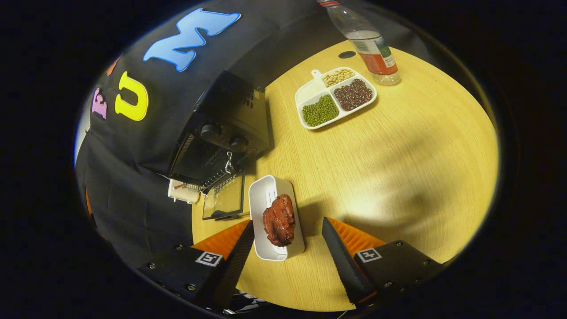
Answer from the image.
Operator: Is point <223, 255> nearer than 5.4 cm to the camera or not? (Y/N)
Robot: N
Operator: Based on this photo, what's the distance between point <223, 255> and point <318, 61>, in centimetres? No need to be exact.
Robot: Approx. 51 cm
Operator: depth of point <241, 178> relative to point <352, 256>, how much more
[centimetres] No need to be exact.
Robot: Approx. 24 cm
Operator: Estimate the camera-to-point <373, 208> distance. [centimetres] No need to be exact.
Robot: Approx. 14 cm
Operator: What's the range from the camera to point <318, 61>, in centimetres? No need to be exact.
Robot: Approx. 32 cm
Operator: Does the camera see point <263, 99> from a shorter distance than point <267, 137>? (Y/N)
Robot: N
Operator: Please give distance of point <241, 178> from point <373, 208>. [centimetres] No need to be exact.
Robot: Approx. 27 cm
